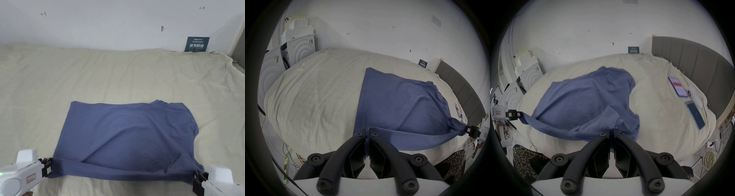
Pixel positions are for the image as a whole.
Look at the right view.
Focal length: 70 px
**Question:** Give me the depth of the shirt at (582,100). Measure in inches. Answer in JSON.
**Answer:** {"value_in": 12.1}

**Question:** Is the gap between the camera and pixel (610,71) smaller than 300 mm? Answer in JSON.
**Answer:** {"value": false}

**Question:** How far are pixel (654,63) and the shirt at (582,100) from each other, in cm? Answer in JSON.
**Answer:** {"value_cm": 63.7}

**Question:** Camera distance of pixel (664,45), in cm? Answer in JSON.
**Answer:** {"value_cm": 49.6}

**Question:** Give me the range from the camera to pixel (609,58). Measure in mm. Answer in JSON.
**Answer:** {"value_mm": 789}

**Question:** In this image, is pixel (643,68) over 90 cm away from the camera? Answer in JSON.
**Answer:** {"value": false}

